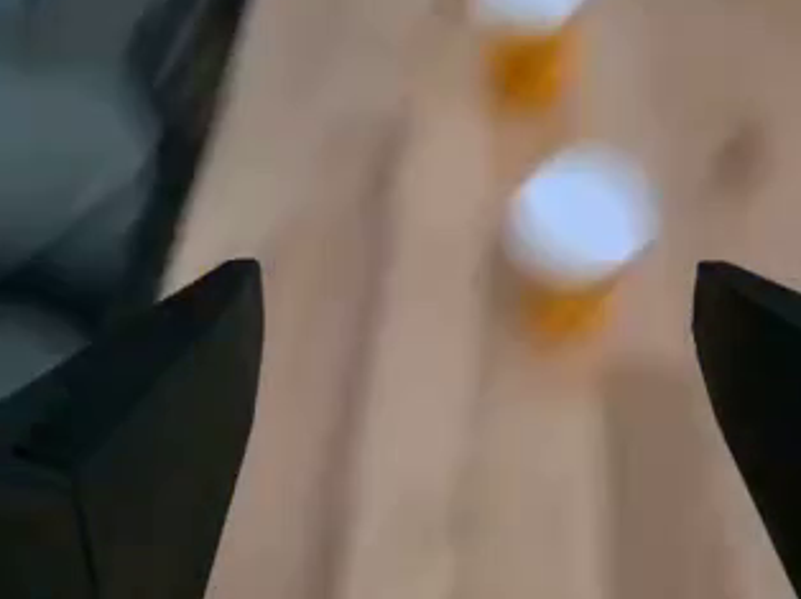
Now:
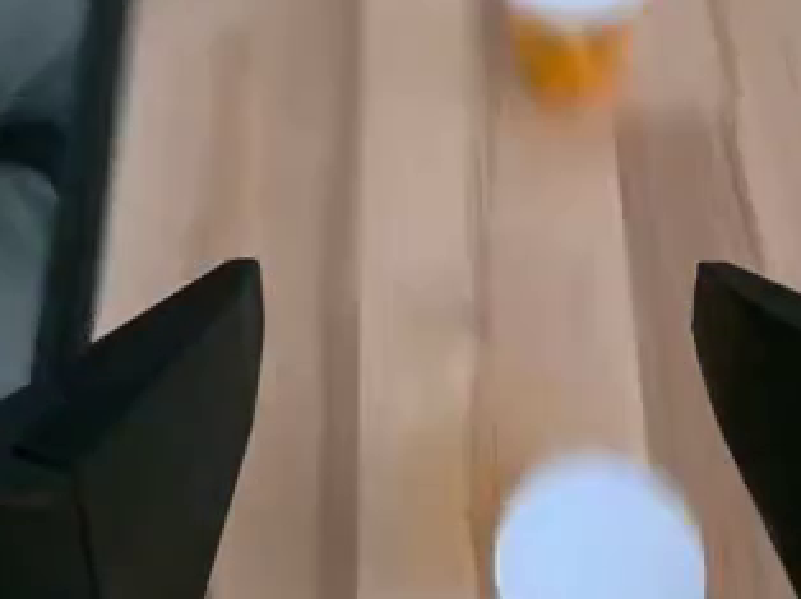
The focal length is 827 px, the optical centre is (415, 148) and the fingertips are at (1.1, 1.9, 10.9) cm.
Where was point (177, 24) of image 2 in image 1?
[223, 225]
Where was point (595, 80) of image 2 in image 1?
[584, 328]
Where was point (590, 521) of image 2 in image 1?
out of view
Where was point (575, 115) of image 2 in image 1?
[563, 357]
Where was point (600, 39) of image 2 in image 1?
[592, 292]
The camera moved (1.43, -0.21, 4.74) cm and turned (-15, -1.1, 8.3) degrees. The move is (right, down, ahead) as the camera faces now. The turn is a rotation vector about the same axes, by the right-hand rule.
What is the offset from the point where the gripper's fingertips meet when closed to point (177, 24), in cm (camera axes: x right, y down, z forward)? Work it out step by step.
Same point in image 1: (223, 225)
Lens distortion: small
Corrected for the turn = (223, 225) rotated by (15, 1.1, -8.3) degrees = (236, 34)
Parallax in x = 236 - 177 = 59 px
Pixels from centre = 236 - 415 = -179 px
Depth = (focal length * move right - pixels from centre * move ahead) / parallax = (827 * 1.43 - (-179) * 4.74) / 59 = (1182.61 - (-848.46)) / 59 = 2031.07 / 59 = 34.4 cm
Right of the camera = (x - centre x) * depth / focal length = (177 - 415) * 34.4 / 827 = -9.9 cm
Down from the camera = (y - centre y) * depth / focal length = (24 - 148) * 34.4 / 827 = -5.2 cm
Offset = (right, down, depth) - fingertips = (-9.9, -5.2, 34.4) - (1.1, 1.9, 10.9) = (-11.0, -7.1, 23.5) cm
If I closed now, would that point be between the fingertips? no
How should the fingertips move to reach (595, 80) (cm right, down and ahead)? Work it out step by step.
Same point in image 1: (584, 328)
Lens distortion: small, but the point shifts too little to triangulate reliably
Depth by eye: about 27.8 cm
Right of the camera = (x - centre x) * depth / focal length = (595 - 415) * 27.8 / 827 = 6.1 cm
Down from the camera = (y - centre y) * depth / focal length = (80 - 148) * 27.8 / 827 = -2.3 cm
Offset = (right, down, depth) - fingertips = (6.1, -2.3, 27.8) - (1.1, 1.9, 10.9) = (5.0, -4.2, 16.9) cm
If I closed now, would that point be between the fingertips? no
